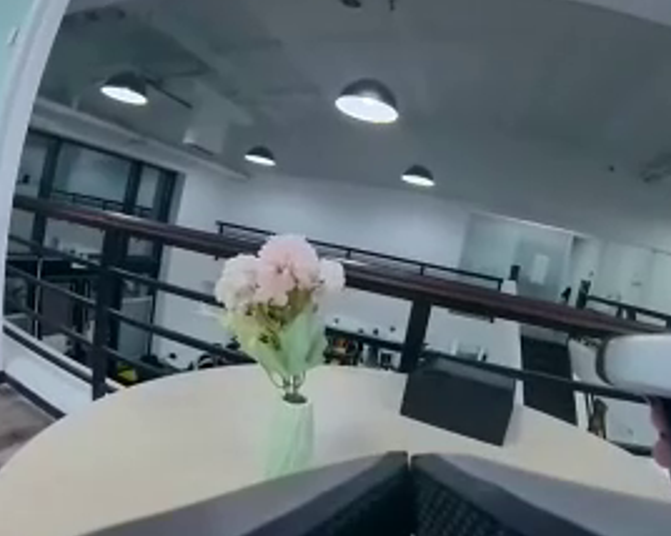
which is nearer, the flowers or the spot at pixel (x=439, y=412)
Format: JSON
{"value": "flowers"}

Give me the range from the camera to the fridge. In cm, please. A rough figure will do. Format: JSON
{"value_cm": null}

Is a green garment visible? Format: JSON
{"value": false}

